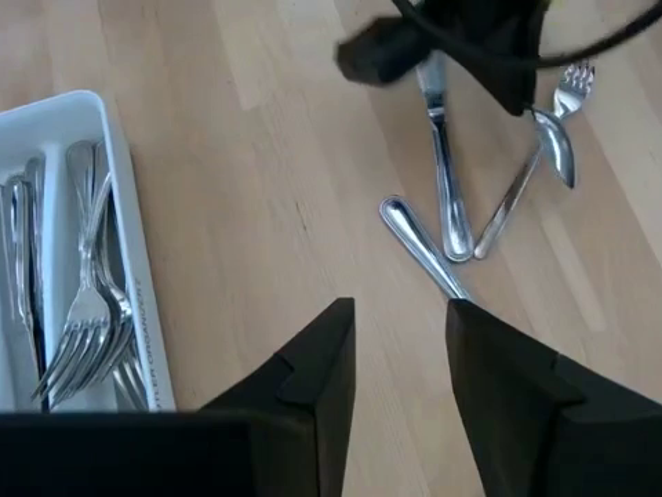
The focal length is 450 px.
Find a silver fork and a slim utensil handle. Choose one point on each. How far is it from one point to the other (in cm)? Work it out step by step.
Silver fork: at (577, 80), depth: about 32.6 cm
Slim utensil handle: at (497, 222), depth: about 30.7 cm
Offset in the image plane: about 12.4 cm
Depth offset = 32.6 - 30.7 = 1.9 cm
Total distance = sqrt(offset in the image plane^2 + depth offset^2) = sqrt(12.4^2 + 1.9^2) = 12.5 cm
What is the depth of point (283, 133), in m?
0.336
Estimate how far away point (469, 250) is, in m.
0.303
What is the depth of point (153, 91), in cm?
35.3
